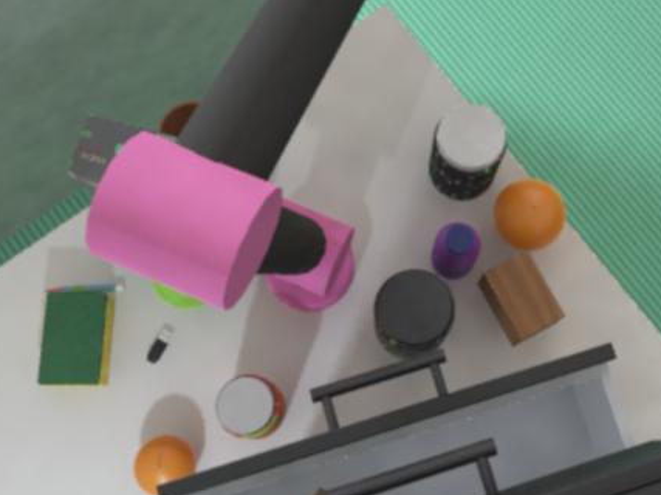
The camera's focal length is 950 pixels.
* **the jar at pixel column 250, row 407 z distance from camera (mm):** 979
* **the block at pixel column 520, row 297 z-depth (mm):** 1015
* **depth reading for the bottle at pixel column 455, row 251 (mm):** 991
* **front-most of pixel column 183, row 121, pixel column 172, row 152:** pixel column 172, row 152
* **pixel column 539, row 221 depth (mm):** 1028
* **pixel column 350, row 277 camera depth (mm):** 1069
